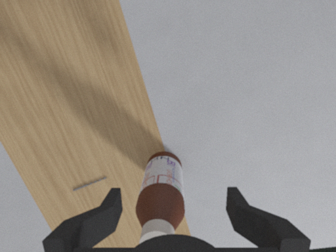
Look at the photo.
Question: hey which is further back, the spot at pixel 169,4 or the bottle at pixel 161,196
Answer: The spot at pixel 169,4

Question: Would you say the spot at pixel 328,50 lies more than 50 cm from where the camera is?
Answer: No

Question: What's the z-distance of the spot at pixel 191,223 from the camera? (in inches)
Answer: 12.6 in

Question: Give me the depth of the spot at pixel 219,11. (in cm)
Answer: 22.4 cm

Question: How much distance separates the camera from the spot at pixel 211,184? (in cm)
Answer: 29.6 cm

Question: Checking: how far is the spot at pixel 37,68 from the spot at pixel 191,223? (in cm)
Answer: 31.8 cm

